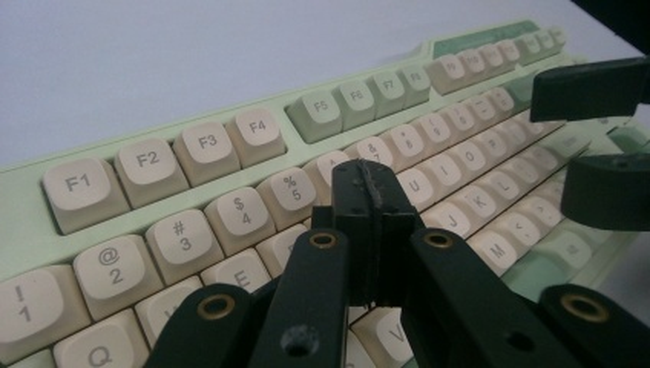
point (x=569, y=146) distance from viewpoint = 17.8cm.
depth of point (x=164, y=275) = 9.2cm.
farther from camera (point (x=334, y=83) vs point (x=534, y=14)) = Point (x=534, y=14).
greater camera distance (point (x=28, y=213), point (x=508, y=17)) = Point (x=508, y=17).
